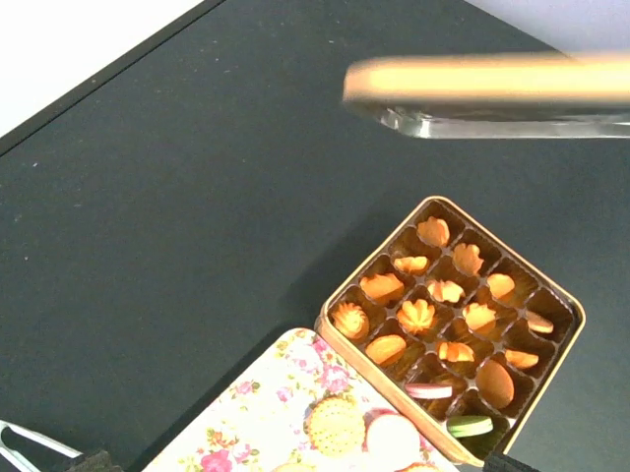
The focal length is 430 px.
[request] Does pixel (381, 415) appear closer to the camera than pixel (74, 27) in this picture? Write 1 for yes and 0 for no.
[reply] 1
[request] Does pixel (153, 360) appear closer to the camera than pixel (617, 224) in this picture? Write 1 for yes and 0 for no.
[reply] 1
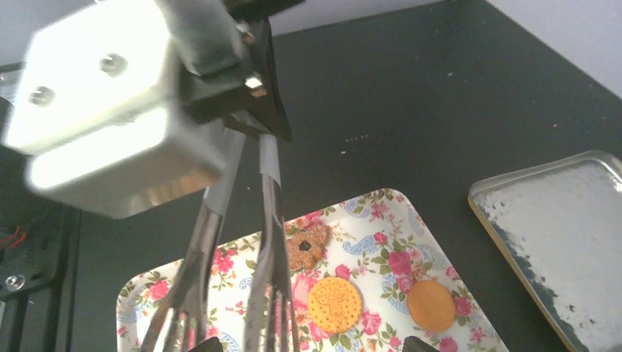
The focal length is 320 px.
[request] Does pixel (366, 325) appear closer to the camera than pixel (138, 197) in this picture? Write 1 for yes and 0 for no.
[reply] 0
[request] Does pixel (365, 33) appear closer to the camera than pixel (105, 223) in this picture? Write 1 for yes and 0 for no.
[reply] 0
